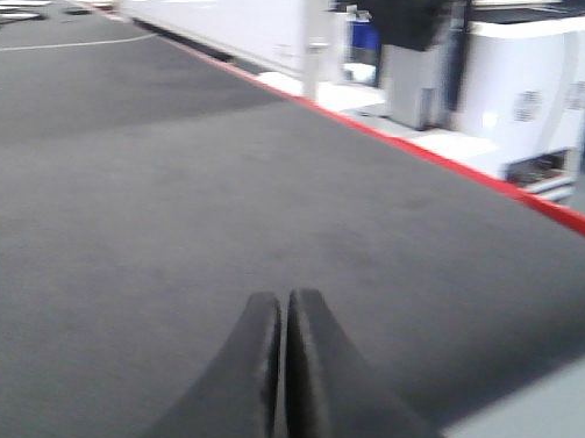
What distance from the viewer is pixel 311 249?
0.53m

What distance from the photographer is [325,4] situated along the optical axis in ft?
3.34

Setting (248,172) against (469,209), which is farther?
(248,172)

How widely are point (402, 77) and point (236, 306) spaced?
1439mm

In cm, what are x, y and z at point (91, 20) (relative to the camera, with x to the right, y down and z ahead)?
(-67.6, -67.0, 191.1)

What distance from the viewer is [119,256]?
0.51 m

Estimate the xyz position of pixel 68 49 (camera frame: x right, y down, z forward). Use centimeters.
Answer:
(-56.2, -42.6, 142.6)

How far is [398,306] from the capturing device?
0.46m

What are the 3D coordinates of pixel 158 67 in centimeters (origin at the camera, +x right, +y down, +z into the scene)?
(-29.1, -33.0, 124.0)

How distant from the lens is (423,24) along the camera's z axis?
1.58 m

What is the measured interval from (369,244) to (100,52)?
109.7cm

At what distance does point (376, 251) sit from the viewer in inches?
20.93

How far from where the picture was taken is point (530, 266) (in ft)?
1.71

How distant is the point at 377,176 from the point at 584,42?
131.9cm

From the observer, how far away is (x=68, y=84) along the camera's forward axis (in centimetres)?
110.2

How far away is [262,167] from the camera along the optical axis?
0.71 metres

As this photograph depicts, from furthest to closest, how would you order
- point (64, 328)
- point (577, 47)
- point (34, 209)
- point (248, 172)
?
point (577, 47), point (248, 172), point (34, 209), point (64, 328)

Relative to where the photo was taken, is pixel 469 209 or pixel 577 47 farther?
pixel 577 47

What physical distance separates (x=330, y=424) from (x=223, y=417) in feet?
0.04

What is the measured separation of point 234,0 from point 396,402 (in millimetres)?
1289

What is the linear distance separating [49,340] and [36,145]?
45.3 cm

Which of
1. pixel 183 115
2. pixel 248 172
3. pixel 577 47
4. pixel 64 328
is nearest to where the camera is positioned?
pixel 64 328

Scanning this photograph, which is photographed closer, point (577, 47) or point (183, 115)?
point (183, 115)
